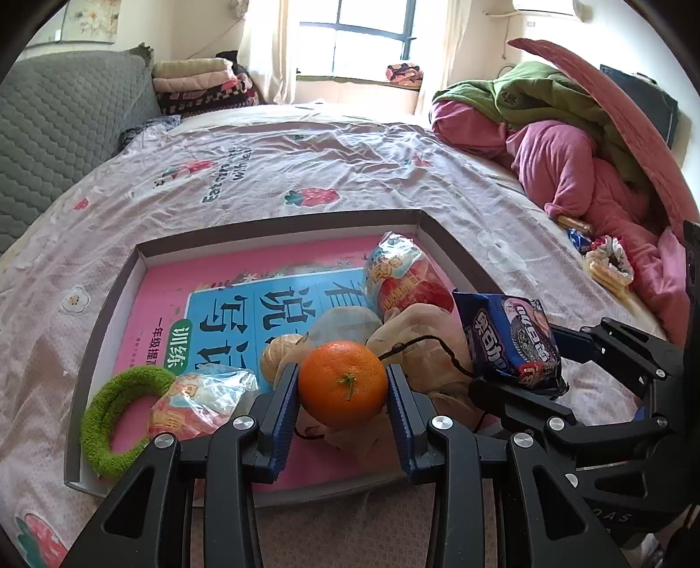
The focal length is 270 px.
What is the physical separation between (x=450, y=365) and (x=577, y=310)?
241mm

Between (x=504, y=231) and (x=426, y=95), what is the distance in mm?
2774

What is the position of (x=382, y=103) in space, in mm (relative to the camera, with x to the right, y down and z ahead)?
(347, -1905, 2404)

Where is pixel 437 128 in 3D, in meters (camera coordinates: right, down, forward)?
(0.291, -0.522, 0.776)

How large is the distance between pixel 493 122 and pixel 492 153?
11.0 cm

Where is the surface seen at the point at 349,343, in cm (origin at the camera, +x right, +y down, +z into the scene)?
(0.0, 2.5, 11.2)

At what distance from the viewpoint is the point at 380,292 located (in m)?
0.17

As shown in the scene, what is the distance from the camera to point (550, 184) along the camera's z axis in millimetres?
463

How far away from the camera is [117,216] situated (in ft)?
0.93

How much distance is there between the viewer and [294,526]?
0.300 feet

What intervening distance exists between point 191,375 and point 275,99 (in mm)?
2527

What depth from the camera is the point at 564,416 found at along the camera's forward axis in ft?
0.24

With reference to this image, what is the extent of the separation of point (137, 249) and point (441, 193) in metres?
0.42

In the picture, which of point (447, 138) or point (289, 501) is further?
point (447, 138)

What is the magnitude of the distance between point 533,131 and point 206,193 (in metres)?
0.73

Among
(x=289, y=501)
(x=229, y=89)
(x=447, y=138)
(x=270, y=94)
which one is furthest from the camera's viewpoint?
(x=270, y=94)

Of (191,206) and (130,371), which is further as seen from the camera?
(191,206)

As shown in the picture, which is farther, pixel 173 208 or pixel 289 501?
pixel 173 208

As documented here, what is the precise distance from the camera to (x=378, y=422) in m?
0.10

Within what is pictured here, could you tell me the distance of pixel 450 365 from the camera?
0.403 ft

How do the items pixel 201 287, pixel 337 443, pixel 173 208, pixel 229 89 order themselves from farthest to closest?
pixel 229 89 → pixel 173 208 → pixel 201 287 → pixel 337 443

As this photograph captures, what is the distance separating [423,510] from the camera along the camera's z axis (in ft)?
0.33

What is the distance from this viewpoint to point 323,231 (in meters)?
0.27
